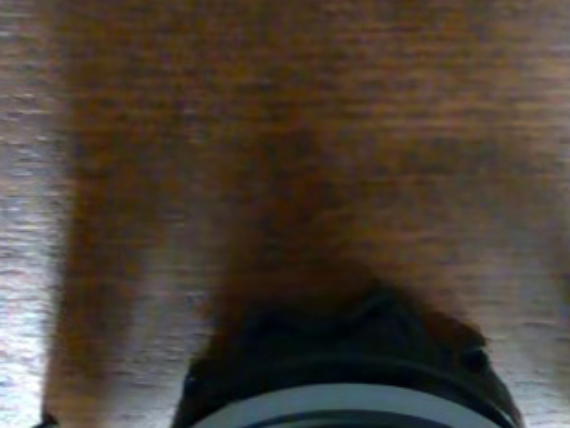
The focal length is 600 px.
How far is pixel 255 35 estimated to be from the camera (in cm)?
6.9

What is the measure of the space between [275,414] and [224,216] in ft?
0.090

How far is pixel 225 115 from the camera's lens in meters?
0.074

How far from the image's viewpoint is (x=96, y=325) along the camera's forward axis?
0.091 m

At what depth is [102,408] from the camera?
99 millimetres

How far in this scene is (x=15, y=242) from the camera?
0.281 ft

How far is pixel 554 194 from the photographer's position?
7.5 cm

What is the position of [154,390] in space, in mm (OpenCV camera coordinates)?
(-20, 28, 97)

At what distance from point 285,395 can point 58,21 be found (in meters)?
0.049

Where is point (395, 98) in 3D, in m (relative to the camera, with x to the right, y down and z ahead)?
(0.013, -0.014, 0.071)

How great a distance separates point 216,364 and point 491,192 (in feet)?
0.148

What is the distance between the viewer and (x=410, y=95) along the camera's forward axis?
7.1 centimetres

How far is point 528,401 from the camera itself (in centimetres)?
9.2

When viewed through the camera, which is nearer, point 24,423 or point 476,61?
point 476,61

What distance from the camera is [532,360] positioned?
0.288 ft

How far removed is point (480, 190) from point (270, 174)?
0.027 m

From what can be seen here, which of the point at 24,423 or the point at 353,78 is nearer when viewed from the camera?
the point at 353,78

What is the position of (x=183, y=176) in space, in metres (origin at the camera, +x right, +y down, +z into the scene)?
(-0.013, -0.005, 0.078)

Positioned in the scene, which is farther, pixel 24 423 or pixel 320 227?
pixel 24 423
